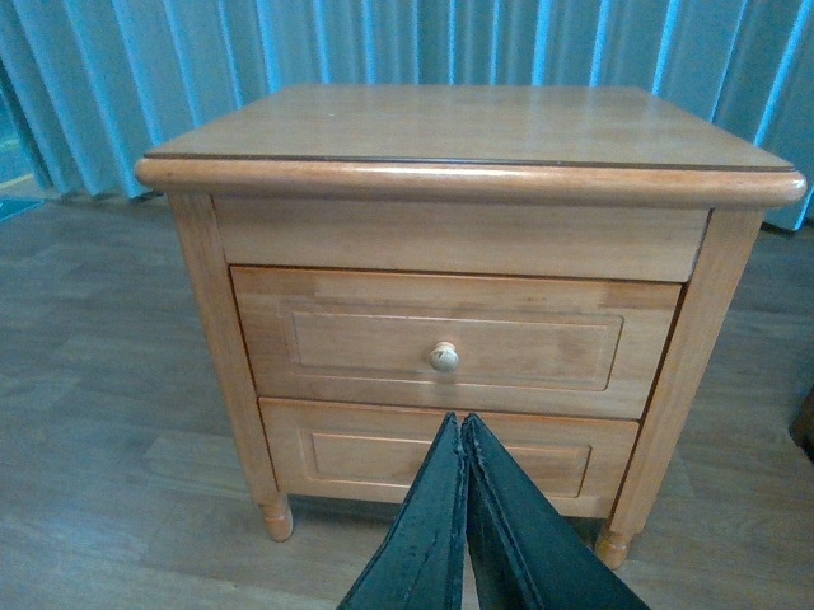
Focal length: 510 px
gripper has to go right for the drawer at (543, 346)?
yes
Tool tip moves 0.4 meters along its heading. Still short of the drawer at (543, 346) afterwards?
no
